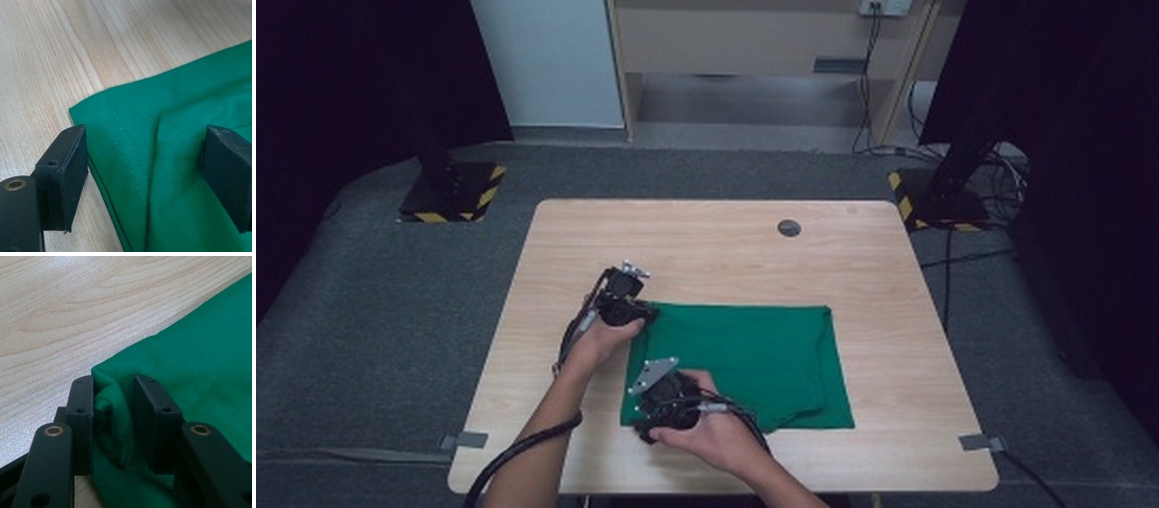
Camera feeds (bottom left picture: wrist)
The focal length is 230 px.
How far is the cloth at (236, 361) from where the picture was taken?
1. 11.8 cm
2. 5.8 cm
1.
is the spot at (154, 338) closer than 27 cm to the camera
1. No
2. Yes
2.
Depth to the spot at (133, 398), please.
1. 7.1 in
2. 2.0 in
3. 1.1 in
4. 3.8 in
4.
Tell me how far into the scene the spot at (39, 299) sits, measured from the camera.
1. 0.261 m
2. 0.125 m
2.
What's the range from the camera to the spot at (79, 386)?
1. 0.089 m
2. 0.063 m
1.
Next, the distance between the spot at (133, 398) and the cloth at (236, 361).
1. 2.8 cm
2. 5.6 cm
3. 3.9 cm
2.
